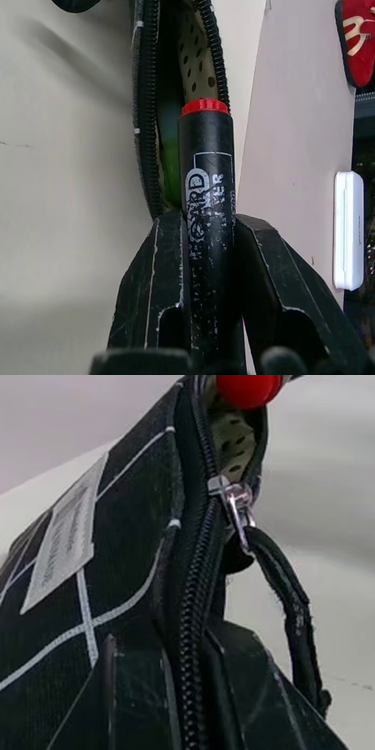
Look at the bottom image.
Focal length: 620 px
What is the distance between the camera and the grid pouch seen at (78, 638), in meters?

0.122

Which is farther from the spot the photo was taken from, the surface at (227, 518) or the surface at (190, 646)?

surface at (227, 518)

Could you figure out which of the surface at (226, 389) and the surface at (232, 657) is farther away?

surface at (226, 389)

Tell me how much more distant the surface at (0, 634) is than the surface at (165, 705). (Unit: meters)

0.092

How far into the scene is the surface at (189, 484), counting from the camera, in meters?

0.125

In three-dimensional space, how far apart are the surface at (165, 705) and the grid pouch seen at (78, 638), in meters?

0.058

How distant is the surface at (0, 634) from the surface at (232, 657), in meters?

0.100

